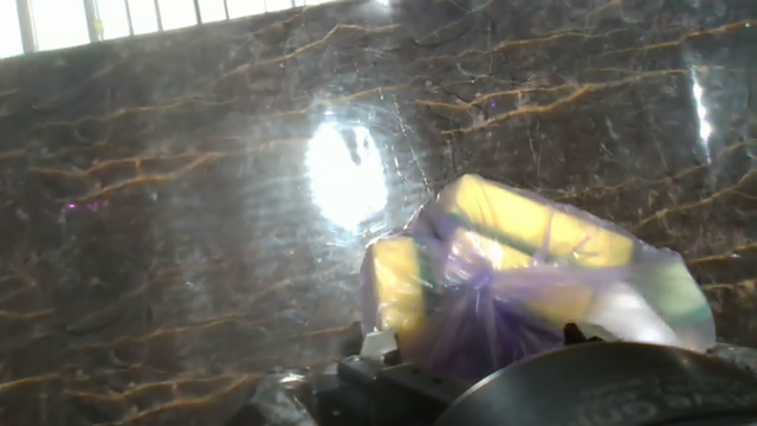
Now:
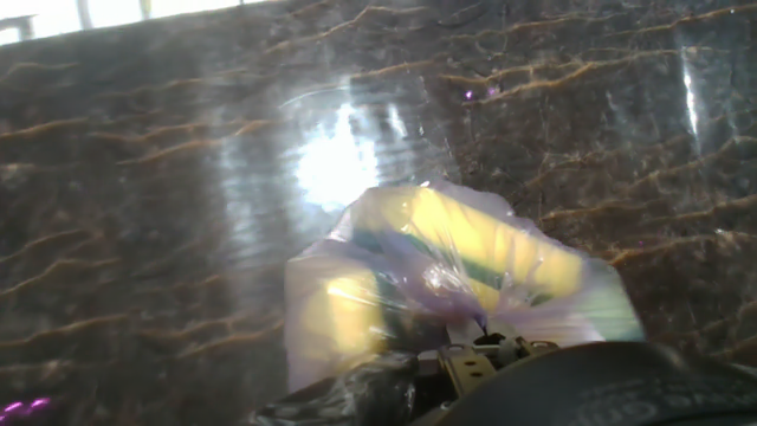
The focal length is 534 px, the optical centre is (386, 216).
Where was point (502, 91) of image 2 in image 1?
[486, 119]
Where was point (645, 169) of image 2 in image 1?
[651, 207]
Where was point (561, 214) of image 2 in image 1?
hidden
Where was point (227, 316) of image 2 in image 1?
[171, 378]
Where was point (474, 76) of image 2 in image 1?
[456, 101]
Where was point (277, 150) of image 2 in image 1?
[234, 186]
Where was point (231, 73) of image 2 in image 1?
[183, 101]
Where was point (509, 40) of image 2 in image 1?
[494, 61]
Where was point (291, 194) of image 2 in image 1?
[248, 236]
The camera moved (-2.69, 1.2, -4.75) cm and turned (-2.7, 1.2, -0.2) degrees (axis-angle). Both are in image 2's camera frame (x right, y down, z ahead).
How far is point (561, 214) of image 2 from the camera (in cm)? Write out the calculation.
In image 1: hidden, so can't triangulate
Depth by eye ≈ 40.9 cm
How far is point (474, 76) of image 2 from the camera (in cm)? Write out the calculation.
In image 1: (456, 101)
Lens distortion: small
Corrected for the turn = (456, 101) rotated by (2.7, -1.2, 0.2) degrees = (446, 75)
Parallax in x = 446 − 474 = -28 px
Pixels from centre = 446 − 386 = 60 px
Depth = (focal length × move right − pixels from centre × move ahead) / parallax = (534 × (-2.69) − 60 × (-4.75)) / (-28) = (-1436.46 − (-285)) / (-28) = -1151.46 / (-28) = 41.1 cm
